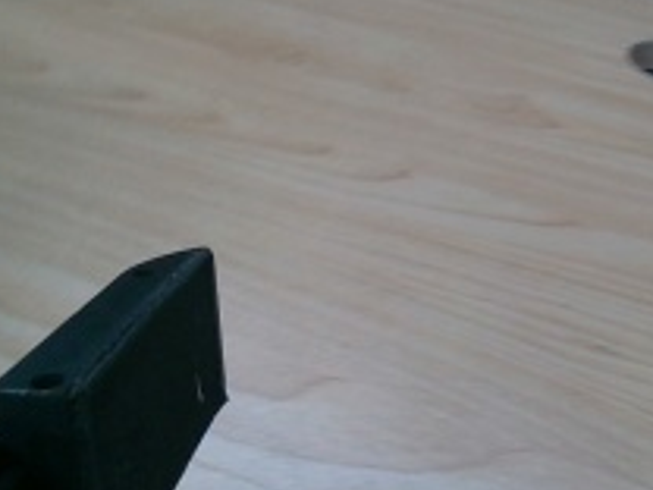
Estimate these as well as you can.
Query: How far back from the lens is the surface at (7,416)?
Options: 0.029 metres | 0.019 metres | 0.043 metres | 0.065 metres
Result: 0.065 metres
Query: What's the camera's distance to the surface at (453,98)?
Options: 0.633 metres | 0.296 metres | 0.139 metres
Result: 0.296 metres
Query: So is the surface at (620,413) further from the camera than 0.1 metres, would you say?
Options: No | Yes
Result: Yes
Query: Camera distance of the surface at (218,460)?
Options: 0.077 metres | 0.258 metres | 0.115 metres | 0.173 metres
Result: 0.173 metres
Query: Pick the nearer of the surface at (453,76) and the surface at (70,485).
Options: the surface at (453,76) | the surface at (70,485)
Result: the surface at (70,485)
Query: I want to know how far the surface at (554,149) is from the camera.
Options: 0.269 metres | 0.546 metres
Result: 0.269 metres
